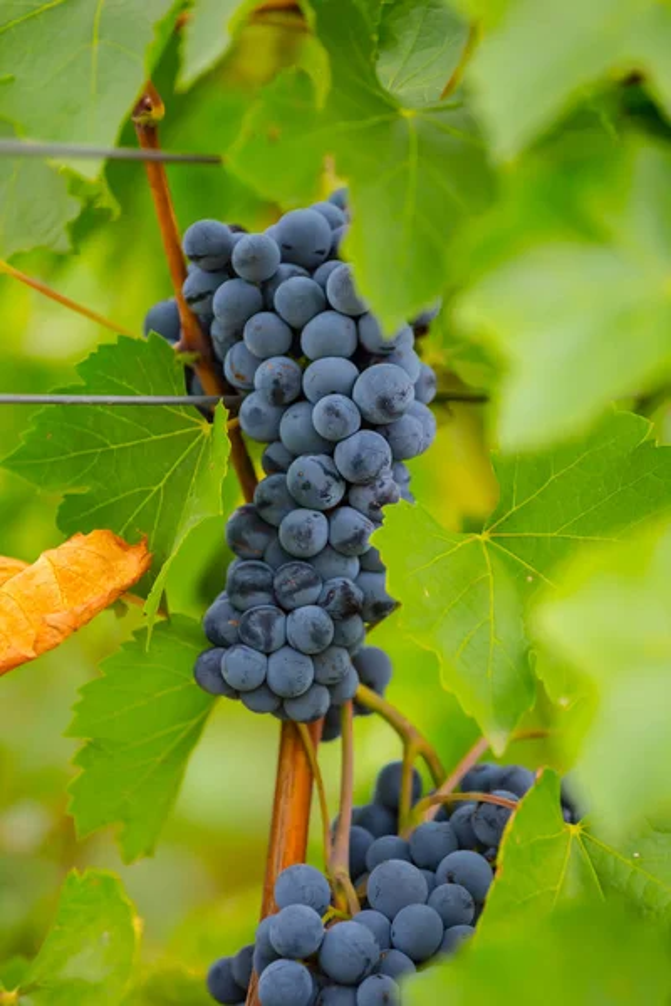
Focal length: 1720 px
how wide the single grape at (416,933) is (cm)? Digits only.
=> 1.4
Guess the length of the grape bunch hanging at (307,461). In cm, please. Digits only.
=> 14.5
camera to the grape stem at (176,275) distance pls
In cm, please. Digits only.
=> 49.4
